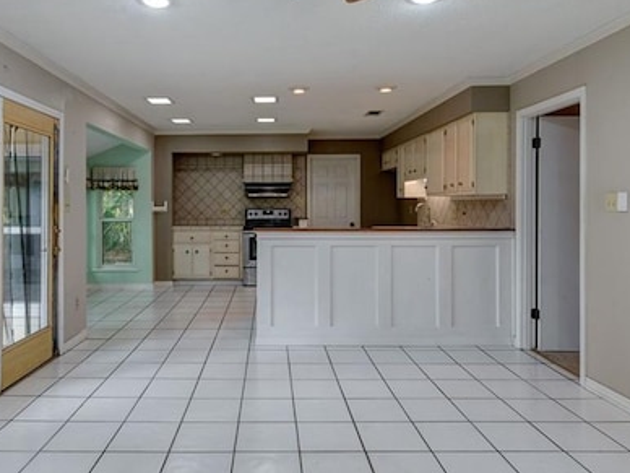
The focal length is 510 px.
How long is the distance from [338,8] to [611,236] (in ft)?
7.25

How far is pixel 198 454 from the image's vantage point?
243cm

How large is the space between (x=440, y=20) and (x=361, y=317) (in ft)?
8.27

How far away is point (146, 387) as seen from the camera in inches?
132

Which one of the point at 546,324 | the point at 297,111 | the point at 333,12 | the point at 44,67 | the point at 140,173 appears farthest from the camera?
the point at 140,173

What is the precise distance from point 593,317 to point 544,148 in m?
1.58

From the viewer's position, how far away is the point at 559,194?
443 centimetres

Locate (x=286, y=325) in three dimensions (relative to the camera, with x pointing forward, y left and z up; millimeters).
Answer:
(4578, 265, -811)

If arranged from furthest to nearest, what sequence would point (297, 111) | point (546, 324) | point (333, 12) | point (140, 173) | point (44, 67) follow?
point (140, 173) > point (297, 111) > point (546, 324) > point (44, 67) > point (333, 12)

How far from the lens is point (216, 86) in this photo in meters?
4.88

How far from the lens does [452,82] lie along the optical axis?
15.7 ft

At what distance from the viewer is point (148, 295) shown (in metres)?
7.18

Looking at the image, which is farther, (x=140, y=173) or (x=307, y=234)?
(x=140, y=173)

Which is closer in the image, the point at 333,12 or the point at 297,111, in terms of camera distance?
the point at 333,12

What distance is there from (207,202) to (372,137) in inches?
116

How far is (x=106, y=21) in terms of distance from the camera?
310 centimetres

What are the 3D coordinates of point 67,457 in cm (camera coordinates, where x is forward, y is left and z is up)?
(236, 120, -106)

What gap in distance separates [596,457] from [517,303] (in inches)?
85.8

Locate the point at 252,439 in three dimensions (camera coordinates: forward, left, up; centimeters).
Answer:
(261, 33, -106)

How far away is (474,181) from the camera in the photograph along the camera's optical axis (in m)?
4.73

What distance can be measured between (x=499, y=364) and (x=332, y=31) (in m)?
2.79

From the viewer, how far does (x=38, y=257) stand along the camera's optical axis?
3.80 metres

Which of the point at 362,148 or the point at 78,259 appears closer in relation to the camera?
the point at 78,259
